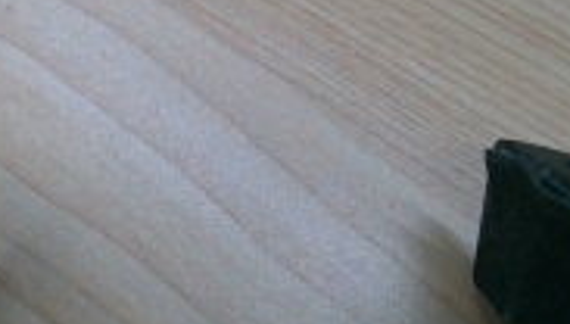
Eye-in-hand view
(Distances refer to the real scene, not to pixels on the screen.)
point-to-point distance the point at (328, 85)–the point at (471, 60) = 0.03 m
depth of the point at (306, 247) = 0.11 m
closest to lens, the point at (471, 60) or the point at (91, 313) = The point at (91, 313)
